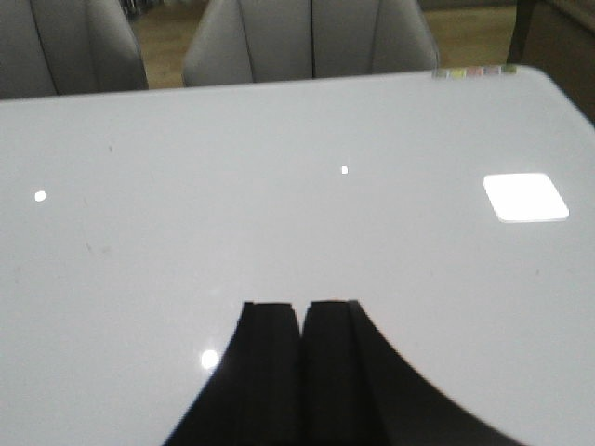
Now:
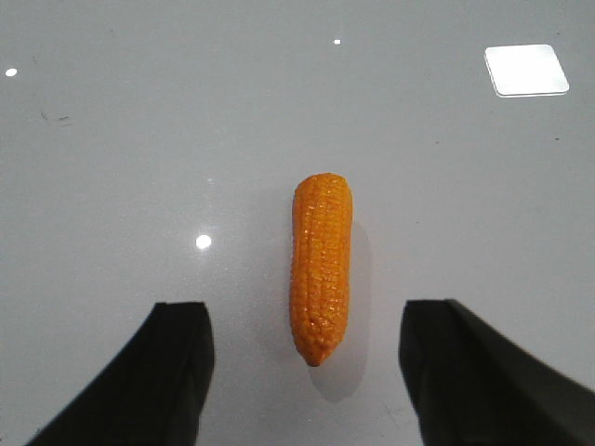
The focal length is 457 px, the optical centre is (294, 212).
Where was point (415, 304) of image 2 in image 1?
on the gripper
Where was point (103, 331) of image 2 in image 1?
out of view
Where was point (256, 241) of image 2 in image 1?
hidden
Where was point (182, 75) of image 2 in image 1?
[211, 213]
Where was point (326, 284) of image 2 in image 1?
hidden
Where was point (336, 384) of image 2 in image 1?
out of view
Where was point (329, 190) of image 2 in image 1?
hidden
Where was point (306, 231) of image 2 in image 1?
hidden
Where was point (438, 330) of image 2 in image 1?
on the gripper
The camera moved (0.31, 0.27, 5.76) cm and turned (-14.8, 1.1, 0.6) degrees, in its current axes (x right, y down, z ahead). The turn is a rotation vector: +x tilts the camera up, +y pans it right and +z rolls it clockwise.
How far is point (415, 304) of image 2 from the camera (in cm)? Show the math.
Same point in image 1: it moves with the camera, so can't triangulate
Depth ≈ 10.6 cm
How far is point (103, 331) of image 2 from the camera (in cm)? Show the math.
Same point in image 1: out of view, so can't triangulate
Depth ≈ 32.4 cm
